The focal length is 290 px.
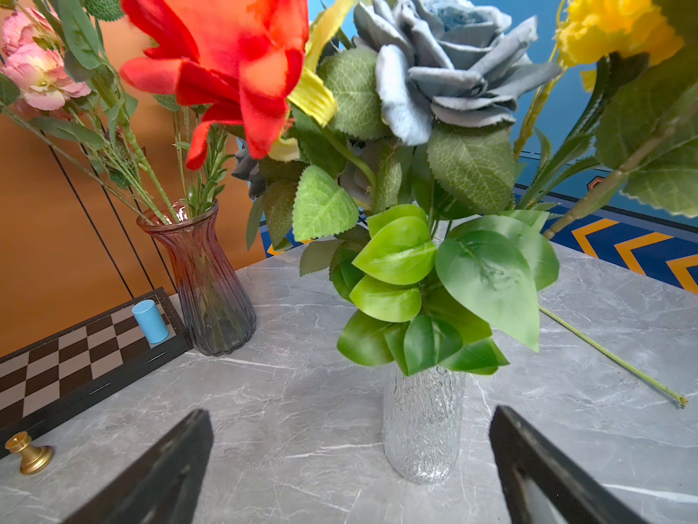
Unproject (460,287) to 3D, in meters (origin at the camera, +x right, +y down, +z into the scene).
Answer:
(0.055, 0.012, 0.144)

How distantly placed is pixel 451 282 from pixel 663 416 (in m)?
0.40

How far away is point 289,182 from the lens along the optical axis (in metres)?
0.17

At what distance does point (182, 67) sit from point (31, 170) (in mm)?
572

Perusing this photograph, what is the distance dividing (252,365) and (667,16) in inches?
19.31

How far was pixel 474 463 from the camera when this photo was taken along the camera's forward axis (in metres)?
0.31

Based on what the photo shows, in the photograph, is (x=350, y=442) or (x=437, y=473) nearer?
(x=437, y=473)

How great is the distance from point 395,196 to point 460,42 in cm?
6.7

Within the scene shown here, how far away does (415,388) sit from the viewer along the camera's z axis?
0.24 m

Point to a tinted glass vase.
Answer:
(208, 291)

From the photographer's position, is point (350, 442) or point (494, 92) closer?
point (494, 92)

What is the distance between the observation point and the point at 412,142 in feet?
0.41

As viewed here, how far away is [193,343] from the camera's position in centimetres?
46.5

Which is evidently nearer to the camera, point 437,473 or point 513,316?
point 513,316

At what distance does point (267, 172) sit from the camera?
0.17 metres

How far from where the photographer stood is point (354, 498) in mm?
301

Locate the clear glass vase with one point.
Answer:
[423,422]

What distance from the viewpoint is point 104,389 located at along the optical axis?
41.7 centimetres

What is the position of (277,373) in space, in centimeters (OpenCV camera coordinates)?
(-10.4, 15.2, 43.1)
